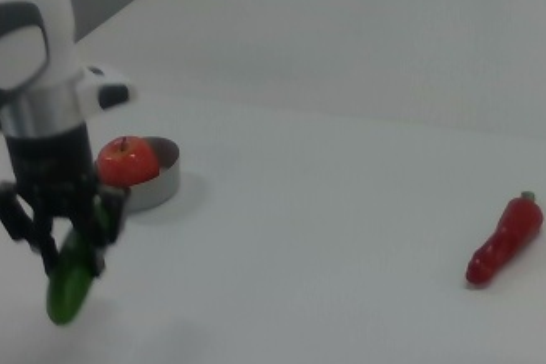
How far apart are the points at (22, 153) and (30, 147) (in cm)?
1.4
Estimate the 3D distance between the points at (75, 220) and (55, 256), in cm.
7.7
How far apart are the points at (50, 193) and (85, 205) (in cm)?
3.5
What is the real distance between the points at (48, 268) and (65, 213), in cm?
7.4
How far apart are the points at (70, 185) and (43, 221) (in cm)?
5.3
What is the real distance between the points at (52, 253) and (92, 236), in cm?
6.2
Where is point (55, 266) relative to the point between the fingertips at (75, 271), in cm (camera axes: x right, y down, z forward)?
-2.1, -0.5, 0.0
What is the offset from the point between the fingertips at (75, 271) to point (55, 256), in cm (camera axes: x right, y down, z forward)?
-2.1, -1.6, 0.0
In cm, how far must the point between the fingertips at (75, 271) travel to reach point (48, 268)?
2.7
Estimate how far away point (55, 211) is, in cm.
99.5
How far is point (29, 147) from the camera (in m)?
0.928
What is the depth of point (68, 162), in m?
0.948
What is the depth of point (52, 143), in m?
0.930
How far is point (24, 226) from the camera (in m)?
1.023
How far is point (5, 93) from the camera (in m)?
0.821
